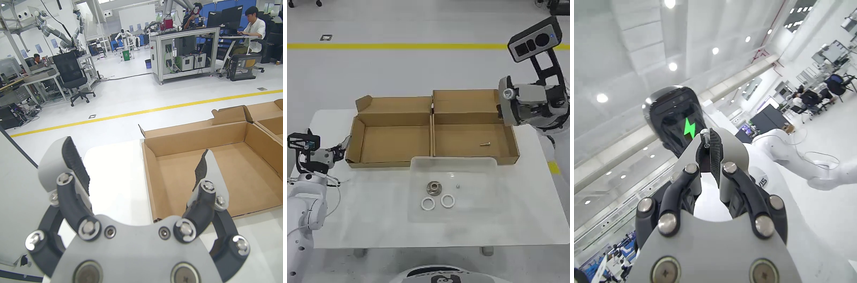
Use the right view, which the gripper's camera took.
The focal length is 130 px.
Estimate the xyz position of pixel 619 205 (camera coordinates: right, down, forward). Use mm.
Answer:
(-3896, 2581, 5166)

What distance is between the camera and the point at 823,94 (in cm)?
320.5

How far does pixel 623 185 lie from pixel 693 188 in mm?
6745

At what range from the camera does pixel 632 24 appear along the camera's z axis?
2229 mm

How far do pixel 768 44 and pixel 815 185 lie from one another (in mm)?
7379

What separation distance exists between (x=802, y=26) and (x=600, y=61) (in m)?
6.465

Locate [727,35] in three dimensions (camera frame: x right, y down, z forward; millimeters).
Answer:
(335, -3289, 3785)

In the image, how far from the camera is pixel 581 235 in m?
4.431

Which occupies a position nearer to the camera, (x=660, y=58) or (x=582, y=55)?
(x=582, y=55)

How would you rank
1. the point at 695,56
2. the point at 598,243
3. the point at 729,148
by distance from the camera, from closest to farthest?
the point at 729,148, the point at 695,56, the point at 598,243

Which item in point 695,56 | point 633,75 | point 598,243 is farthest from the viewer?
point 598,243

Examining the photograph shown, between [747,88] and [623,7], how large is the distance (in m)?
5.628

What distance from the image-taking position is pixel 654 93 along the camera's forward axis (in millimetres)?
329

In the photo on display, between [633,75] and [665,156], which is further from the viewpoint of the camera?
[665,156]

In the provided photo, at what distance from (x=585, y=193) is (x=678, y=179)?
6144 mm

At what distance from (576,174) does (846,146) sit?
247.56 inches

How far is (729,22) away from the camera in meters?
3.456

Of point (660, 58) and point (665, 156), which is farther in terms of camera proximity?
point (665, 156)

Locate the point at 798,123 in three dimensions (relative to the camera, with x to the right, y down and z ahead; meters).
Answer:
(2.930, -0.614, 4.415)

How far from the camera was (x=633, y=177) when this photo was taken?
5.446 m

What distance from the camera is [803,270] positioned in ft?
0.957

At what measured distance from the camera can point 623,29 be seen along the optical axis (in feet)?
7.173

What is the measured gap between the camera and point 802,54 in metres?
4.938
